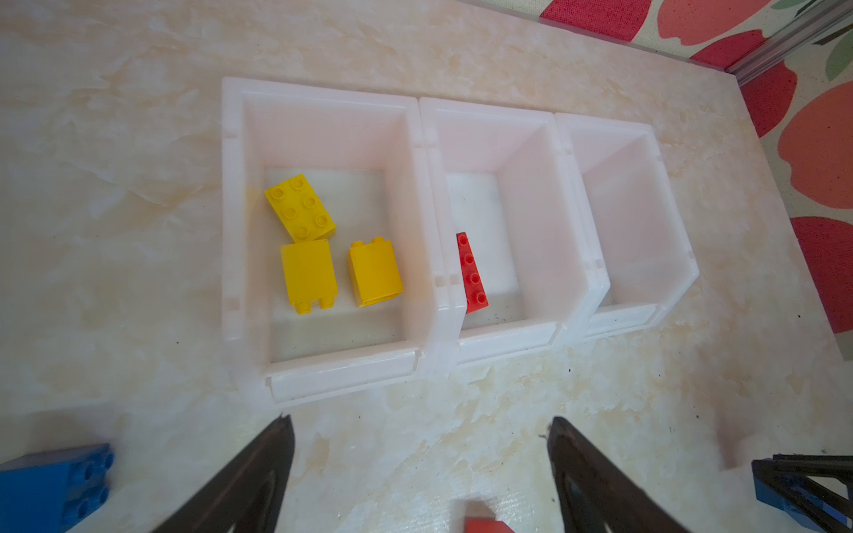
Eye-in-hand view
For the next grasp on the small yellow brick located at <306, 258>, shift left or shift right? left
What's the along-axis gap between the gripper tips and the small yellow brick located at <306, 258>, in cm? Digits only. 12
